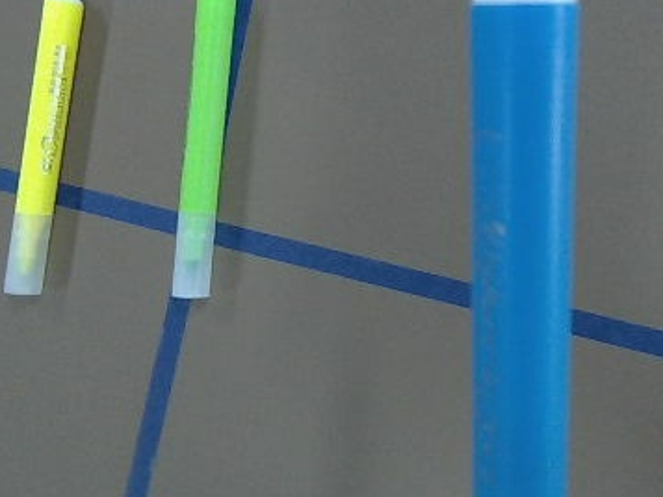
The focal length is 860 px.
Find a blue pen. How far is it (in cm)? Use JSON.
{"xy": [526, 8], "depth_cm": 10.9}
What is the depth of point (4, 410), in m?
0.379
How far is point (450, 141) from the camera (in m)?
0.341
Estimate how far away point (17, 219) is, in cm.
36.5
